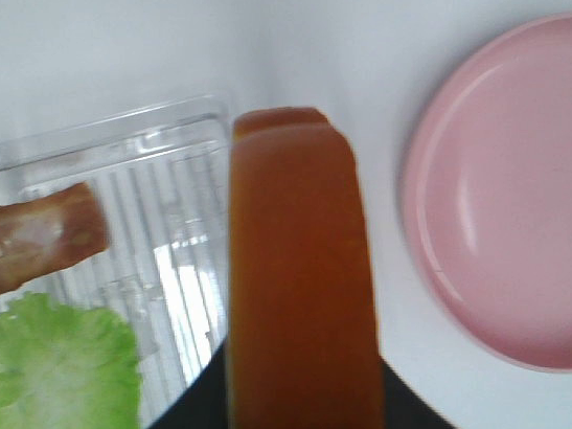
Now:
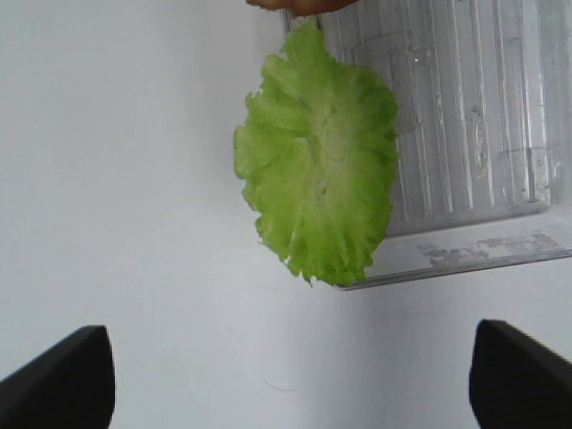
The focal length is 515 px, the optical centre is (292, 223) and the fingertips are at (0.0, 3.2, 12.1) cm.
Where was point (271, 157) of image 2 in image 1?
out of view
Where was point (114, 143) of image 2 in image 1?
out of view
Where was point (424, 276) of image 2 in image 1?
out of view
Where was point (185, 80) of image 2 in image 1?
out of view
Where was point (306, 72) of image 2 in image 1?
[16, 343]
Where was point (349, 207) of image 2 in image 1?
out of view
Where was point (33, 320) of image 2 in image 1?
out of view
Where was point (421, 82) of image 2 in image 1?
[156, 314]
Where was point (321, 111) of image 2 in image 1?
[40, 369]
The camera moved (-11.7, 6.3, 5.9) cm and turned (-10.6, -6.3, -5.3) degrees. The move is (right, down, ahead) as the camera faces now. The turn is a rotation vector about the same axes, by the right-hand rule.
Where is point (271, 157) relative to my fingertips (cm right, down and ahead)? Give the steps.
Match in image 1: out of view, so can't triangulate
Depth ≈ 20.4 cm
Right of the camera = (x - centre x) * depth / focal length = (271 - 292) * 20.4 / 515 = -0.8 cm
Down from the camera = (y - centre y) * depth / focal length = (157 - 223) * 20.4 / 515 = -2.6 cm
From the fingertips = (right, down, depth) - fingertips = (-0.8, -2.6, 20.4) - (0.0, 3.2, 12.1) = (-0.8, -5.8, 8.3) cm
Is that point where the fingertips would close? no
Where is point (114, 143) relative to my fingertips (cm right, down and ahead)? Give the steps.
Match in image 1: out of view, so can't triangulate
Depth ≈ 27.9 cm
Right of the camera = (x - centre x) * depth / focal length = (114 - 292) * 27.9 / 515 = -9.6 cm
Down from the camera = (y - centre y) * depth / focal length = (143 - 223) * 27.9 / 515 = -4.3 cm
From the fingertips = (right, down, depth) - fingertips = (-9.6, -4.3, 27.9) - (0.0, 3.2, 12.1) = (-9.6, -7.5, 15.8) cm
Is that point where the fingertips would close? no
